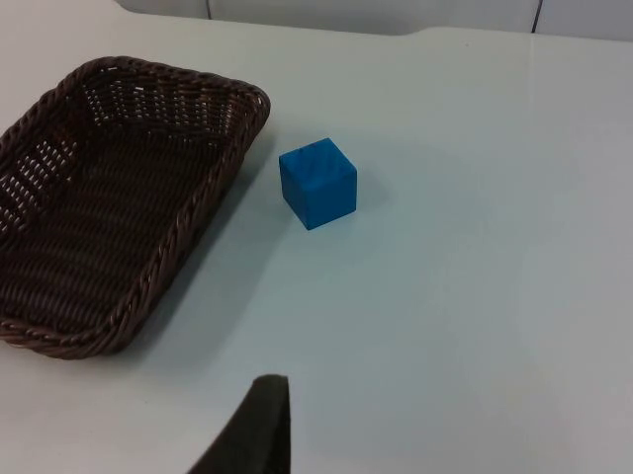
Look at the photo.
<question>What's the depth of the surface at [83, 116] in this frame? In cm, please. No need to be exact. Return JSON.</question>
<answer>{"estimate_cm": 54}</answer>
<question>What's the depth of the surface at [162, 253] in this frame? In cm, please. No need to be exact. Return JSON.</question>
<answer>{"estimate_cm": 41}</answer>
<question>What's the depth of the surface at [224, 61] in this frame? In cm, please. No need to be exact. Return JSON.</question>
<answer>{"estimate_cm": 68}</answer>
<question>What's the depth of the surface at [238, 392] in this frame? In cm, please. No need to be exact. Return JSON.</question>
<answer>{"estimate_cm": 41}</answer>
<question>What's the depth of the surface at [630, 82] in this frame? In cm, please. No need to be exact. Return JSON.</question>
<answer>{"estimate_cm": 64}</answer>
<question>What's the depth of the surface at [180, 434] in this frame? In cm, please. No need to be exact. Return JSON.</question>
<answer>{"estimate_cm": 40}</answer>
